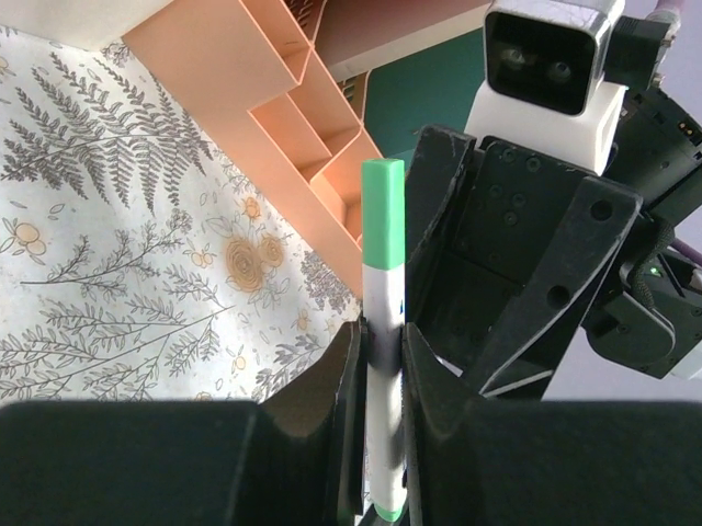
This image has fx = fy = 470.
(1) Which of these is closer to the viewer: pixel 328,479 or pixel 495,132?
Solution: pixel 328,479
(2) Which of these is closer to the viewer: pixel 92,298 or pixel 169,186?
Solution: pixel 92,298
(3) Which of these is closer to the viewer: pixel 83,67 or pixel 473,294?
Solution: pixel 473,294
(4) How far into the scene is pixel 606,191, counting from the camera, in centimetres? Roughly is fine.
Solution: 16 centimeters
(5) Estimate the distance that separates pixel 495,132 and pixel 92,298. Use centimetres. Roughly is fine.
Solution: 22 centimeters
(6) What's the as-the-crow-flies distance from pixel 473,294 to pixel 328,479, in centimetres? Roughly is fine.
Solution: 15 centimeters
